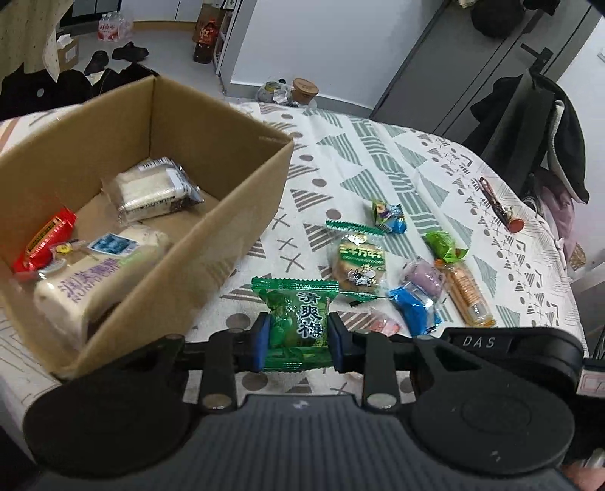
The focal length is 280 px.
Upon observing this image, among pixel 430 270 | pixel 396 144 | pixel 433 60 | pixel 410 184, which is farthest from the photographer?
pixel 433 60

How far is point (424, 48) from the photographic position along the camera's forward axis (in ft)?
3.757

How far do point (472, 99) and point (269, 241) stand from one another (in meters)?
1.325

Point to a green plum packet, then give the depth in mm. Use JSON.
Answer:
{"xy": [295, 321], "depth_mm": 139}

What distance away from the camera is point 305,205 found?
29.2 centimetres

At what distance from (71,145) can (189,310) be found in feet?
0.527

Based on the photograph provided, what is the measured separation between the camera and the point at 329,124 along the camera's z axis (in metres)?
0.418

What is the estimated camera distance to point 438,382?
63 mm

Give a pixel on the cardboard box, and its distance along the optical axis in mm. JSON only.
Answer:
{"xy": [212, 241], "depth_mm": 143}

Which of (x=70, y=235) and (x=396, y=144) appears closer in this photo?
(x=70, y=235)

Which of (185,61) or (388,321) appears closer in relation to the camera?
(388,321)

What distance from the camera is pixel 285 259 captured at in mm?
251

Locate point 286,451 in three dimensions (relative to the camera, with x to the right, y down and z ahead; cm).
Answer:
(-0.3, 3.9, 4.5)

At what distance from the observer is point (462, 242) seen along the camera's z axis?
1.208 ft

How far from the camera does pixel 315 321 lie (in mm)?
139

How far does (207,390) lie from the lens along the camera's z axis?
0.208 ft

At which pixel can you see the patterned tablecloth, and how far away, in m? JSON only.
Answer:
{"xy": [378, 159], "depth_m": 0.414}

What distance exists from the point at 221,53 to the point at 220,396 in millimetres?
1616

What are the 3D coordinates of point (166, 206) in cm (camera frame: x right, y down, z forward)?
(-11.1, -3.8, 21.5)

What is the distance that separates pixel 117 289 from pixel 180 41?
6.889 ft
